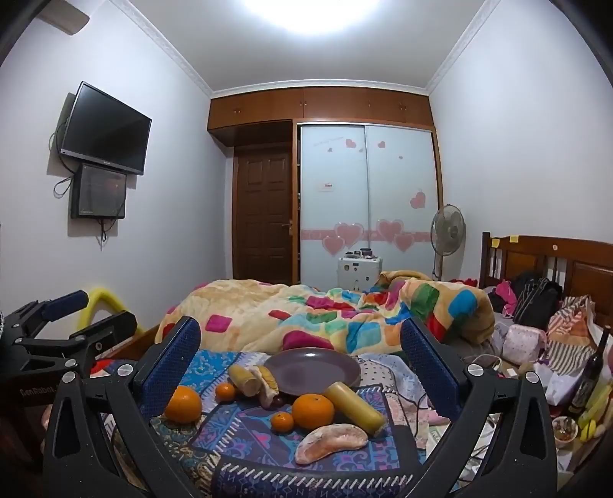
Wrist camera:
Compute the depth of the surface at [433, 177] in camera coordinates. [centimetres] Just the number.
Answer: 210.3
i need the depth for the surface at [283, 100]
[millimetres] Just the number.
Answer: 2201
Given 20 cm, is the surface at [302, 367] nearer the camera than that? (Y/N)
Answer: N
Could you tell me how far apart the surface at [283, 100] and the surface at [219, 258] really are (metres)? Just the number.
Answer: 2.046
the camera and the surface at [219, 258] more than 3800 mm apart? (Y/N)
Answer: N
